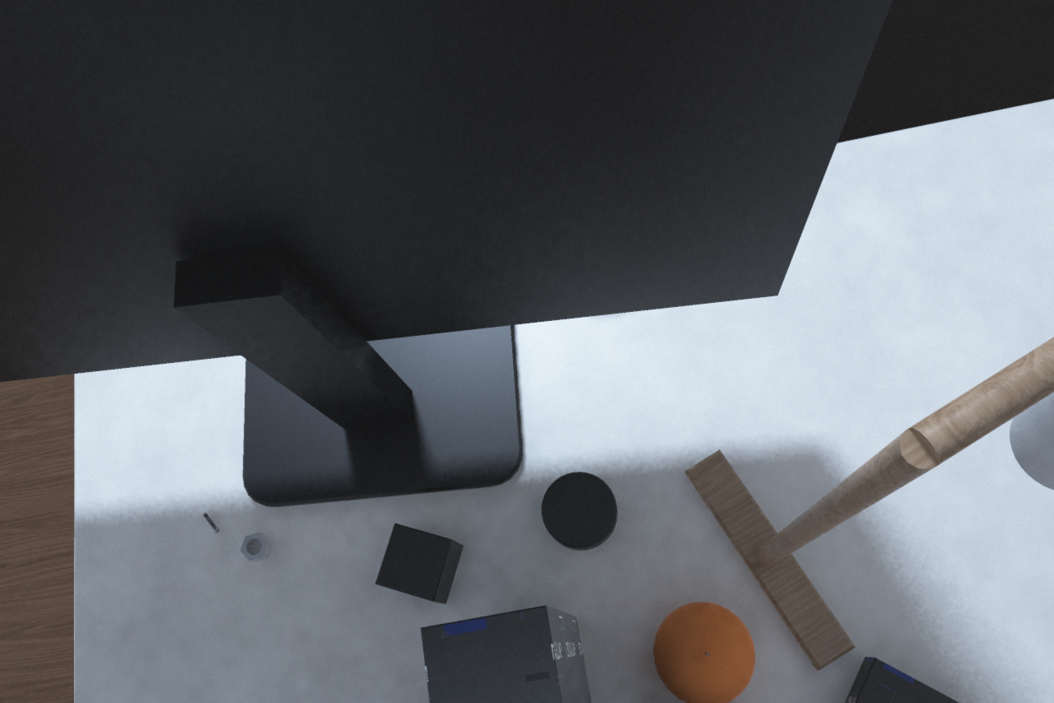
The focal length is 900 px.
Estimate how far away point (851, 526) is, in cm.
64.4
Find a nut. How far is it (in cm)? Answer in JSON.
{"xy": [249, 543], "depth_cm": 68.7}
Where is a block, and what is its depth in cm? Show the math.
Pixel: (419, 564)
Edges: (385, 553), (455, 574)
Apparent size = sqrt((455 - 385)^2 + (574 - 553)^2) = 73 px
Actual size ≈ 5.3 cm
Distance = focal length * actual size / apparent size = 900 * 5.3 / 73 = 65.3 cm
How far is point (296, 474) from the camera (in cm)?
69.5
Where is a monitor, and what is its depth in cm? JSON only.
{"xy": [397, 199], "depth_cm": 41.4}
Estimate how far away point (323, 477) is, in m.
0.692
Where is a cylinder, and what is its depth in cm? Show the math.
Pixel: (579, 510)
Edges: (552, 483), (607, 538)
Apparent size = sqrt((607 - 552)^2 + (538 - 483)^2) = 78 px
Actual size ≈ 5.6 cm
Distance = focal length * actual size / apparent size = 900 * 5.6 / 78 = 64.6 cm
